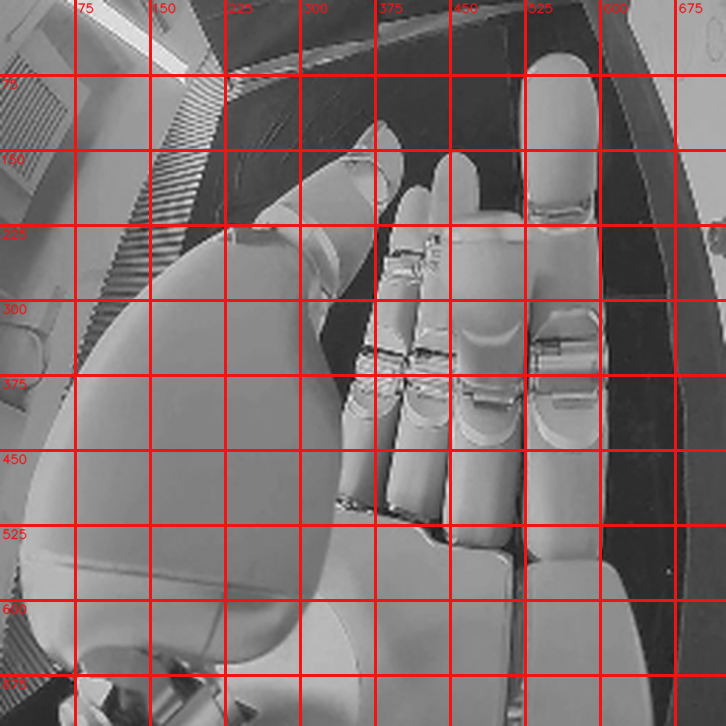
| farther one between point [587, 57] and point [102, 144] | point [102, 144] |
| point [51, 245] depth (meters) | 1.38 |
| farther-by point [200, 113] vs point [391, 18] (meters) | 0.32 |
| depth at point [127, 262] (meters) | 1.35 |
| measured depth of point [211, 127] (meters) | 1.40 |
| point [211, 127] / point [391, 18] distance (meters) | 0.83 |
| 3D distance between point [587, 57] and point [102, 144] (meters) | 2.18 |
